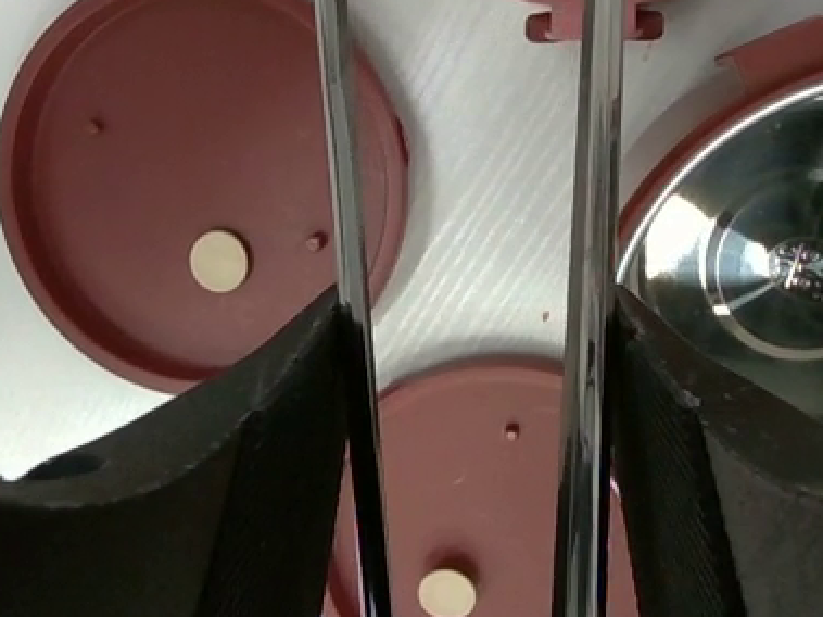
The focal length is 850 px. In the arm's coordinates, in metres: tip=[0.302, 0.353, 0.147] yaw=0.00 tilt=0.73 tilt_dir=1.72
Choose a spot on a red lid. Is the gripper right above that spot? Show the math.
Red lid: pixel (163, 172)
Where the gripper would land: (531, 189)
Offset right in the image ~ -0.125 m
Offset up in the image ~ 0.005 m
Image right, in the arm's axes = (cos(yaw), sin(yaw)) = (cos(0.00), sin(0.00)) = (1.000, 0.000)
Image up, in the arm's axes = (-sin(yaw), cos(yaw)) = (0.000, 1.000)
Move = offset right * image right + offset up * image up = -0.125 * (1.000, 0.000) + 0.005 * (0.000, 1.000) = (-0.125, 0.005) m
Goal = tip + move = (0.302, 0.353) + (-0.125, 0.005) = (0.177, 0.358) m
Length of the move = sqrt((-0.125)**2 + 0.005**2) = 0.125 m
Lined up (within 0.02 m)? 0.125 >= 0.02, so no
